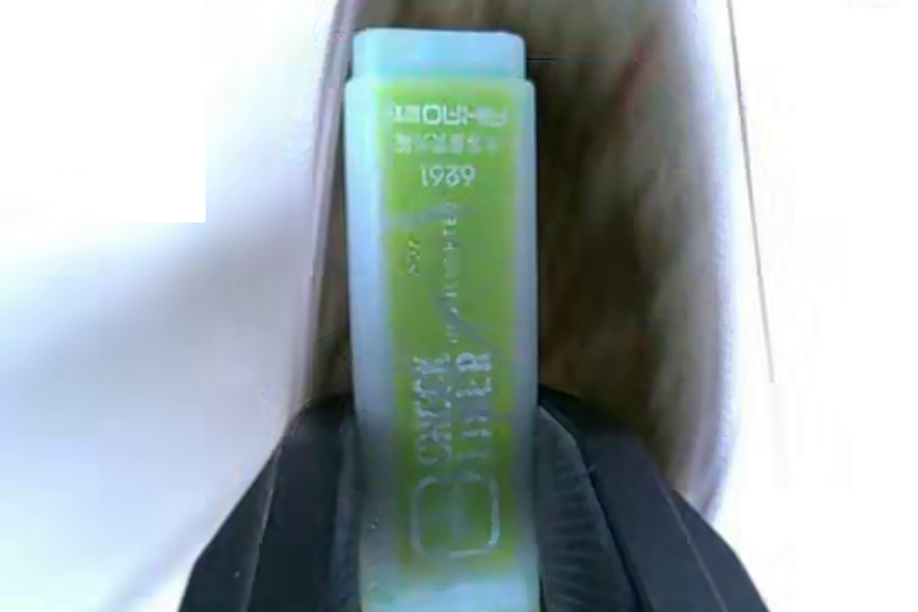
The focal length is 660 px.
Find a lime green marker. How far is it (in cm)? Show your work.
Position in the image: (437, 308)
Opposite edges: (353, 394), (536, 391)
Span in the image = sqrt((536 - 353)^2 + (394 - 391)^2) = 183 px
Real span ≈ 2.4 cm
Depth = focal length * real span / span in the image = 660 * 2.4 / 183 = 8.7 cm
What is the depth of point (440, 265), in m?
0.087
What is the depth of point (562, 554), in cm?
7.7
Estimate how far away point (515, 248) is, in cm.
9.0
